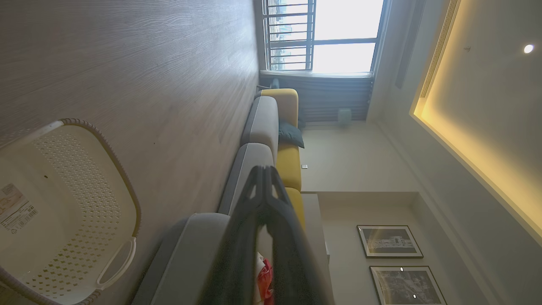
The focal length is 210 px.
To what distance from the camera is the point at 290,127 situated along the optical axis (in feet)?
10.152

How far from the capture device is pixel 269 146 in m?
2.108

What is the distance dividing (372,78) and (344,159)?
1.748m

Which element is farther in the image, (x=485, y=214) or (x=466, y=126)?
(x=466, y=126)

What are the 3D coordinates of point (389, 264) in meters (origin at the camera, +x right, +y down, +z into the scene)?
(1.457, 1.434, 2.422)

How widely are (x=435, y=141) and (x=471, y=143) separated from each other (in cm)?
43.8

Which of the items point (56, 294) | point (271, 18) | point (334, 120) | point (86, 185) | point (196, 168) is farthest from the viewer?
point (334, 120)

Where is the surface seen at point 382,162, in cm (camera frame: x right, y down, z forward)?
(181.9, 26.5, 326.2)

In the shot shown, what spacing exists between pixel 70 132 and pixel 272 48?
12.539 feet

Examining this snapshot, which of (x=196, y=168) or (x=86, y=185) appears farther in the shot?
(x=196, y=168)

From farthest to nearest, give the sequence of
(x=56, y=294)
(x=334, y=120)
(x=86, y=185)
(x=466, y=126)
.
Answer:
1. (x=334, y=120)
2. (x=466, y=126)
3. (x=86, y=185)
4. (x=56, y=294)

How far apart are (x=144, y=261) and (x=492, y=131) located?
3348mm

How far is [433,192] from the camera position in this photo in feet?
9.224

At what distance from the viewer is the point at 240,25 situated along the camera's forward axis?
2.231 m

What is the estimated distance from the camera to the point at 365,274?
7.757 ft

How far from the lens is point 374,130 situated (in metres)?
4.058

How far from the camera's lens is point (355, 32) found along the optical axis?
3.773 metres

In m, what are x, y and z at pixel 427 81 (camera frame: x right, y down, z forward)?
(2.428, -0.971, 3.071)

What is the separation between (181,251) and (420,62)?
4056 millimetres

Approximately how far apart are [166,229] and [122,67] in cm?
62.4

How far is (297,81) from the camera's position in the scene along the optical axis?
3.744 meters

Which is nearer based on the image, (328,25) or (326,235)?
(326,235)

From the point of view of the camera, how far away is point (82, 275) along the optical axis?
1.238ft
